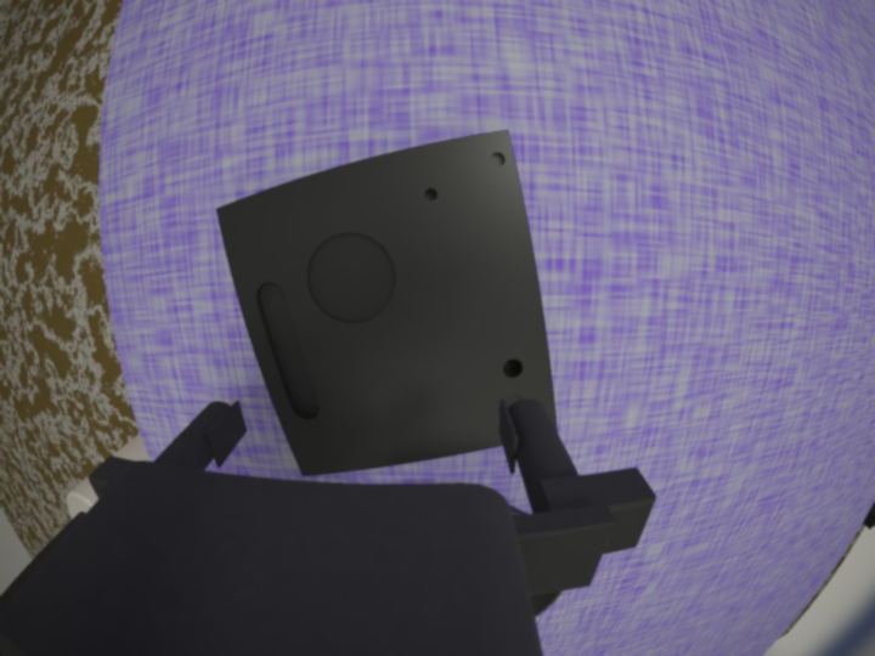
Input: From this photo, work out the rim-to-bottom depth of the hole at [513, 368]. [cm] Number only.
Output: 1.3
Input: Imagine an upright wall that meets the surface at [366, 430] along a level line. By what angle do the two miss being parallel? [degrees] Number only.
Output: 90
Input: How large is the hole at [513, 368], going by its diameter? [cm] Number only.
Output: 1.1
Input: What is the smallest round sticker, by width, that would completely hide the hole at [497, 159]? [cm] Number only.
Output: 0.7
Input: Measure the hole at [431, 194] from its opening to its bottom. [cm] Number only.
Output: 0.7
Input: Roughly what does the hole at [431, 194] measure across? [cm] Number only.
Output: 0.6
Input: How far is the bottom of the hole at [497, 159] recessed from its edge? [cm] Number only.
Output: 0.3
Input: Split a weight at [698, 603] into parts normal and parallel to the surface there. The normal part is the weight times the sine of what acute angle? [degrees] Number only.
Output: 90
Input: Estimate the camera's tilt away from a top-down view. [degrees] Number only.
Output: 15
